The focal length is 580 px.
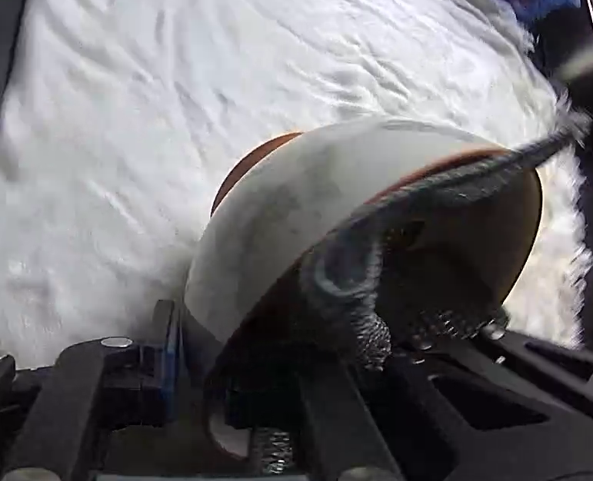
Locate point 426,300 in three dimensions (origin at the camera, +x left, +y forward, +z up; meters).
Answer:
(-0.039, 0.170, -0.019)

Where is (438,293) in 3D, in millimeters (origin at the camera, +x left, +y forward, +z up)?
(-44, 171, -17)

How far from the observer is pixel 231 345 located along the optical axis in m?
0.107

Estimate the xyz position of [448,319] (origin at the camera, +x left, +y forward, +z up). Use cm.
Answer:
(-4.6, 16.9, -2.4)

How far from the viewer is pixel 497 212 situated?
0.524 ft

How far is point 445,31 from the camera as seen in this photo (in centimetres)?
33.2

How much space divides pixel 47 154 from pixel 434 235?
0.120 meters

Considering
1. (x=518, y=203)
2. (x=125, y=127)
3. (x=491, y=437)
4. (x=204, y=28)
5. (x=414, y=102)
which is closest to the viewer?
(x=491, y=437)

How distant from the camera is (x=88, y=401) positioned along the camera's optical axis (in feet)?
0.253

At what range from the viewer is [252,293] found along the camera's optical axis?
10.6 centimetres

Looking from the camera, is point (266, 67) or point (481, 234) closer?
point (481, 234)

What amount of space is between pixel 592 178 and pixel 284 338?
406 millimetres

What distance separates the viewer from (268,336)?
10.7 centimetres

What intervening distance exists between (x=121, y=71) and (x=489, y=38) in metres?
0.278

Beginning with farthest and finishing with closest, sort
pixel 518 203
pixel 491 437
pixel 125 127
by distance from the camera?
1. pixel 125 127
2. pixel 518 203
3. pixel 491 437

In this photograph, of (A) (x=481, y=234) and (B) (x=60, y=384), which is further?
(A) (x=481, y=234)

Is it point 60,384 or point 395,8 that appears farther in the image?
point 395,8

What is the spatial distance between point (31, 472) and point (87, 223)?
0.115 meters

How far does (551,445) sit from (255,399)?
5.0 cm

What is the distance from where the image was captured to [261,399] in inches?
3.77

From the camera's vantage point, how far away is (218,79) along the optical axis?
8.36 inches

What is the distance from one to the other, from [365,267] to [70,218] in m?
0.098

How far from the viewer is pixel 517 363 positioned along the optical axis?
0.166m
